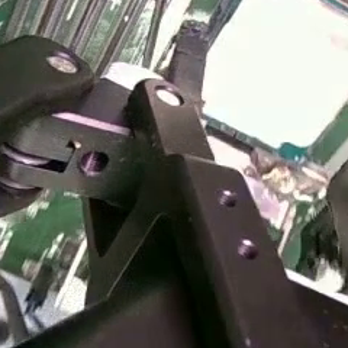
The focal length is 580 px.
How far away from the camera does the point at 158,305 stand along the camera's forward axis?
0.073 metres

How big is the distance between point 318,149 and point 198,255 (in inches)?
4.79

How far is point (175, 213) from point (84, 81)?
0.033 metres

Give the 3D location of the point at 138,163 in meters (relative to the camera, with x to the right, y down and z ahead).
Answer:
(-0.006, -0.002, 0.106)

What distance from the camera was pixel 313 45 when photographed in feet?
0.520

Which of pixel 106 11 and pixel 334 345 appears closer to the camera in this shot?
pixel 334 345

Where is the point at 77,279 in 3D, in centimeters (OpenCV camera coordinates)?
(-4.0, 4.4, 24.8)

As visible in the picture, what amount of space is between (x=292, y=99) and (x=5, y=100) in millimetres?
102

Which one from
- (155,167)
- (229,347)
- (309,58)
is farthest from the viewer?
(309,58)

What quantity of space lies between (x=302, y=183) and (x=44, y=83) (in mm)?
119

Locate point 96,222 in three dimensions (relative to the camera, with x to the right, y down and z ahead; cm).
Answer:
(-1.4, 0.9, 10.8)

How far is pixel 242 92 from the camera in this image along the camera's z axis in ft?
0.563

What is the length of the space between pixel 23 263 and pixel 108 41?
0.113m

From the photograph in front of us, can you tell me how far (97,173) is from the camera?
0.105 m

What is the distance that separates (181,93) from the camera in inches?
4.46

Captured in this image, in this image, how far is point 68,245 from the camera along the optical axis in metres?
0.235

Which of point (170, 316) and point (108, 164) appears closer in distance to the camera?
point (170, 316)

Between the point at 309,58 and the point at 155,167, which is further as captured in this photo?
the point at 309,58

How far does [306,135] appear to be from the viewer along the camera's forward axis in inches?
7.02

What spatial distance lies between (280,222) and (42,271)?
0.102 m

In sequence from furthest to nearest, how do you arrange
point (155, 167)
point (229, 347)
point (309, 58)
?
point (309, 58), point (155, 167), point (229, 347)

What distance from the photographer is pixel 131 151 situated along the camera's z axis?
0.105m

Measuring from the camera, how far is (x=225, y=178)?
0.089 metres
